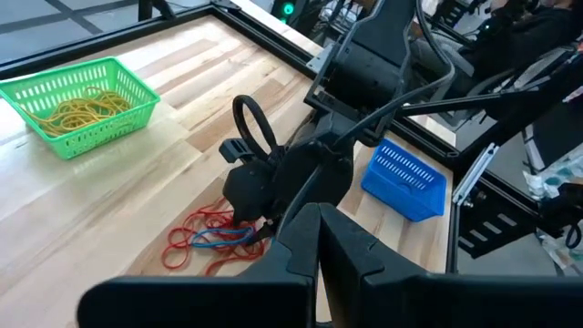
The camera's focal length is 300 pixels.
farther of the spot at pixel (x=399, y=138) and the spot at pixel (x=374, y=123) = the spot at pixel (x=399, y=138)
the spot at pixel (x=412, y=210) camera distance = 53 cm
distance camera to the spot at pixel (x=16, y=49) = 155 cm
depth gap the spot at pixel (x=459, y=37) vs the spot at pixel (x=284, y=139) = 107 cm
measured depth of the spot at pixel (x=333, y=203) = 24 cm
